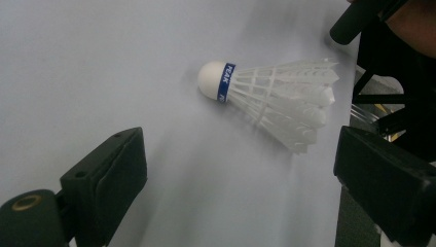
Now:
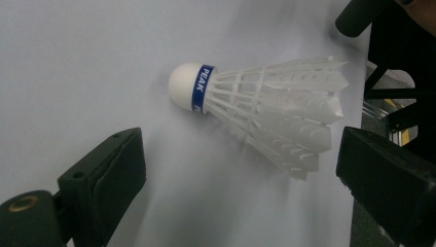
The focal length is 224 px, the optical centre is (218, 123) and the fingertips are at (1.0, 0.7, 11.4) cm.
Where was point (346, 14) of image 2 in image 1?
[338, 25]
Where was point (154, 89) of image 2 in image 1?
[184, 81]
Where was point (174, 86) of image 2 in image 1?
[203, 79]
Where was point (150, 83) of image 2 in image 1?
[180, 77]
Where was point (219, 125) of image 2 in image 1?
[236, 112]
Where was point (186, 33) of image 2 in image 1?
[207, 37]
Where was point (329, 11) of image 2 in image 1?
[324, 22]
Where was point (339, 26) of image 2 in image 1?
[333, 35]
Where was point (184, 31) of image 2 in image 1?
[205, 35]
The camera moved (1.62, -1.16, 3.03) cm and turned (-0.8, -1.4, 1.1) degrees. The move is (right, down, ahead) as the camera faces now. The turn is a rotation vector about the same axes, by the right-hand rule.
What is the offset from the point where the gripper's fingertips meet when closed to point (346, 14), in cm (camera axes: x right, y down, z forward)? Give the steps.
In image 1: (338, 25)
Lens distortion: small
With the camera's turn undone = (338, 25) rotated by (0.8, 1.4, -1.1) degrees = (344, 18)
Shift in y = 18 − 14 = 4 px, too small to triangulate
Depth by eye ≈ 18.3 cm
Right of the camera ≈ 10.6 cm
Down from the camera ≈ -9.0 cm
From the fingertips = (right, down, depth) − fingertips = (10.6, -9.0, 18.3) − (1.0, 0.7, 11.4) = (9.6, -9.7, 6.9) cm
Is that point where the fingertips would close? no
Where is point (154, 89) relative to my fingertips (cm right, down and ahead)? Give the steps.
In image 1: (184, 81)
Lens distortion: small
With the camera's turn undone = (184, 81) rotated by (0.8, 1.4, -1.1) degrees = (189, 79)
Shift in x = 189 − 154 = 35 px
Pixels from centre = 189 − 218 = -29 px
Depth = (focal length × move right − pixels from centre × move ahead) / shift = (224 × 1.62 − (-29) × 3.03) / 35 = (362.88 − (-87.87)) / 35 = 450.75 / 35 = 12.9 cm
Right of the camera = (x − centre x) × depth / focal length = (154 − 218) × 12.9 / 224 = -3.7 cm
Down from the camera = (y − centre y) × depth / focal length = (89 − 123) × 12.9 / 224 = -2.0 cm
From the fingertips = (right, down, depth) − fingertips = (-3.7, -2.0, 12.9) − (1.0, 0.7, 11.4) = (-4.7, -2.7, 1.5) cm
Is that point where the fingertips would close? no
